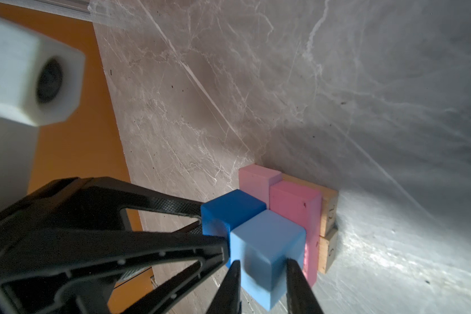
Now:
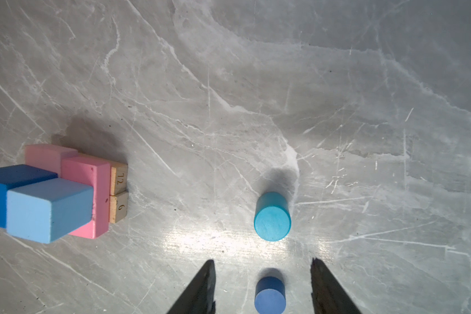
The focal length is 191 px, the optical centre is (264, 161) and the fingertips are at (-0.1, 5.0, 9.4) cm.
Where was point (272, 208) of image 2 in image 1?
out of view
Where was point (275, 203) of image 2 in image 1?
out of view
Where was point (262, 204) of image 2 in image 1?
out of view
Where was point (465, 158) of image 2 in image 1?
out of view
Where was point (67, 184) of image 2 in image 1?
[280, 224]
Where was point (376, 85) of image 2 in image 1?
out of view
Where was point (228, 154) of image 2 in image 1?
out of view
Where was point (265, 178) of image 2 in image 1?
out of view
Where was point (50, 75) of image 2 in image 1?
[252, 86]
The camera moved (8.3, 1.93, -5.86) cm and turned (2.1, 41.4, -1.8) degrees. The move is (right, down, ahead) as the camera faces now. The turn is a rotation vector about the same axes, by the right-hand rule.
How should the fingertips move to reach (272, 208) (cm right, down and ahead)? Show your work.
Same point in image 1: out of view, so can't triangulate
Estimated depth ≈ 14.8 cm
Right of the camera ≈ 0.7 cm
Down from the camera ≈ 3.4 cm
From the fingertips = (right, down, depth) − fingertips = (0.7, 3.4, 14.8) − (-0.1, 5.0, 9.4) = (0.8, -1.6, 5.4) cm
Is that point where the fingertips would close? no
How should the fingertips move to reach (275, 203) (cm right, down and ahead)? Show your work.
Same point in image 1: out of view, so can't triangulate
Estimated depth ≈ 15.3 cm
Right of the camera ≈ 0.9 cm
Down from the camera ≈ 3.1 cm
From the fingertips = (right, down, depth) − fingertips = (0.9, 3.1, 15.3) − (-0.1, 5.0, 9.4) = (1.0, -1.9, 5.9) cm
Is that point where the fingertips would close? no
